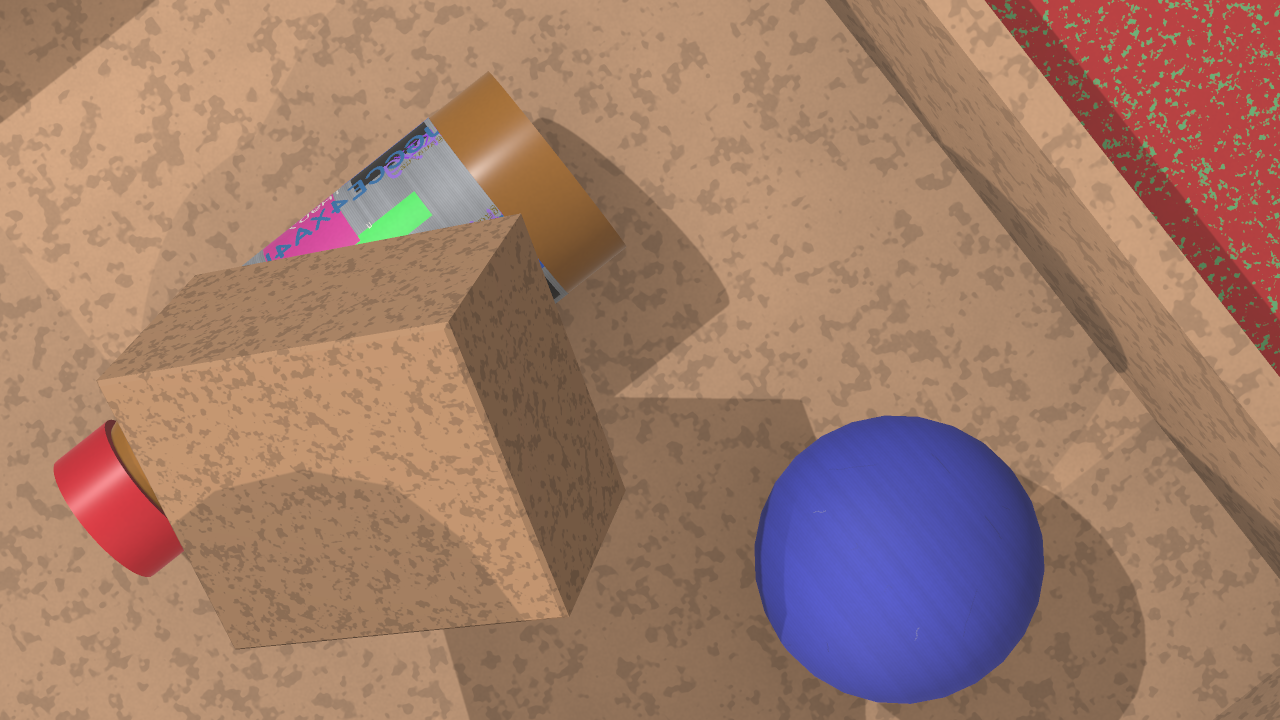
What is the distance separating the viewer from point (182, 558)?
39.2 centimetres

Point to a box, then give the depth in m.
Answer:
(373,438), 0.296 m

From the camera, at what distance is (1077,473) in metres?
0.391

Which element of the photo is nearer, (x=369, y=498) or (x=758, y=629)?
(x=369, y=498)

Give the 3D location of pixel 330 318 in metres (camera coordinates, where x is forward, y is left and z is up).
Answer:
(0.297, 0.050, 0.007)

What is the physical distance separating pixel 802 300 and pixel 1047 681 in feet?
0.318

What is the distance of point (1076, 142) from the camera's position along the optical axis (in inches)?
12.51

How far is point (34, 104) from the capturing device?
15.34 inches

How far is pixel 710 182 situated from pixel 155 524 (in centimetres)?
13.4

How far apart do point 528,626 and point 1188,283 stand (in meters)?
0.157

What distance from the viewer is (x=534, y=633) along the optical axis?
0.392m

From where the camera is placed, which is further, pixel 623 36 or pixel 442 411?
pixel 623 36

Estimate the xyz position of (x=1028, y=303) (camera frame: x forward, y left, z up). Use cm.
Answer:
(39.0, -8.3, 1.2)

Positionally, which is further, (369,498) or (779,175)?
(779,175)

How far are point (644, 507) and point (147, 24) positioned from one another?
0.484 feet

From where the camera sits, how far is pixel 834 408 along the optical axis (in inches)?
15.39

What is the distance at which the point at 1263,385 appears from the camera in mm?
319

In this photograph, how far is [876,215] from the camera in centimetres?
39.0
